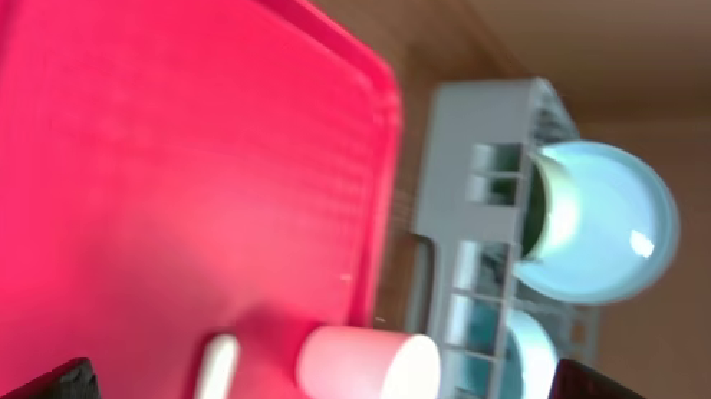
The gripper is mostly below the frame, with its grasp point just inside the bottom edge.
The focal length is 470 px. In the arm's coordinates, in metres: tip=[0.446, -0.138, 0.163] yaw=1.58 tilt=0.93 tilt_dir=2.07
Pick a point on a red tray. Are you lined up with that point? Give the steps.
Red tray: pixel (165, 187)
Going straight down, the gripper lands at: (30, 273)
Error right in the picture ≈ 0.068 m
Error up in the picture ≈ 0.038 m
Picture right, in the arm's axes = (cos(yaw), sin(yaw)) = (cos(1.58), sin(1.58)) = (-0.009, 1.000)
Picture up, in the arm's axes = (-sin(yaw), cos(yaw)) = (-1.000, -0.009)
Move = error right × picture right + error up × picture up = 0.068 × (-0.009, 1.000) + 0.038 × (-1.000, -0.009) = (-0.039, 0.068) m
New position = tip + move = (0.446, -0.138) + (-0.039, 0.068) = (0.407, -0.070) m
Distance to move = √((-0.039)² + 0.068²) = 0.078 m
Lined up (within 0.02 m)? 0.078 ≥ 0.02, so no
